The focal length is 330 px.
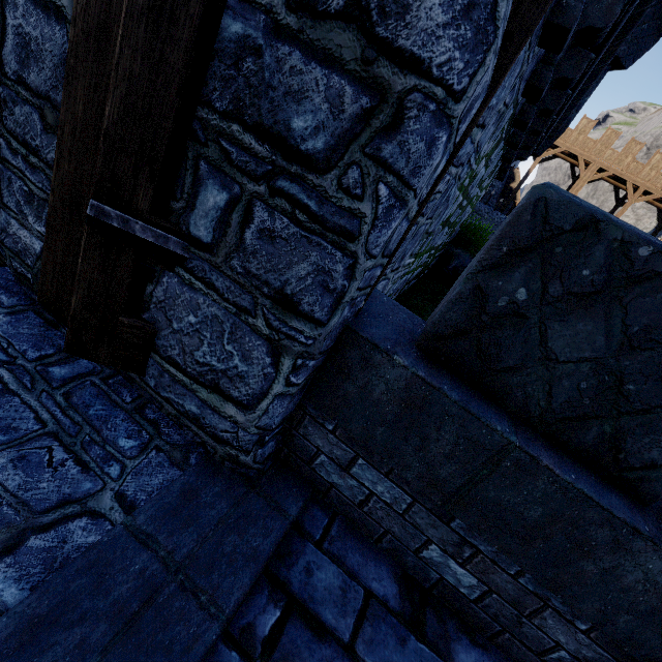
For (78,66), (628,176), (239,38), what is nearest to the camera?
(239,38)

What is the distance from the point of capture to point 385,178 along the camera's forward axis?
46.1 inches

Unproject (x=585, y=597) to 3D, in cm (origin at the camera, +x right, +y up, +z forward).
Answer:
(119, -124, 154)

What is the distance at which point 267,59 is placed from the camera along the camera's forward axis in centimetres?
121

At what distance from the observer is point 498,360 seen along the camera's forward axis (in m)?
1.71

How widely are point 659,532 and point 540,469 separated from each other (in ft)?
1.88

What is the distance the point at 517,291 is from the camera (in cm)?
160

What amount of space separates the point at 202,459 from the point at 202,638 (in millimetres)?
766

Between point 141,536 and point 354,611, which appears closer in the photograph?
point 141,536

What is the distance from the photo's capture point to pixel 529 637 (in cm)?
172

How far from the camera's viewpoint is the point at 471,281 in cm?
167

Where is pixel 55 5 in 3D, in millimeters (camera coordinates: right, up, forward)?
(-1272, 1501, 1527)

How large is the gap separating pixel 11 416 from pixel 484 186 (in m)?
7.61

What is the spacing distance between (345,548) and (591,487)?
4.12 feet

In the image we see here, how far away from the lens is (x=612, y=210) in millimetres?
29672

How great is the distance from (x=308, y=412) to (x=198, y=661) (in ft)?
3.55

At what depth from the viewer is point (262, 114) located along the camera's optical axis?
1.27m

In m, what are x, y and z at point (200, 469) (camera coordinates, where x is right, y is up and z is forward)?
(-0.70, -0.74, 1.77)

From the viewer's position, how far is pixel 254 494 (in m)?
1.80

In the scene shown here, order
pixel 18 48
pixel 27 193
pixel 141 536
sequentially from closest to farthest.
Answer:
pixel 141 536, pixel 18 48, pixel 27 193

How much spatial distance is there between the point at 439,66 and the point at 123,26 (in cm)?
111

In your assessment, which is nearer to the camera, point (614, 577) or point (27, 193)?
point (614, 577)

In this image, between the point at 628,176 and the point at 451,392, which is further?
the point at 628,176
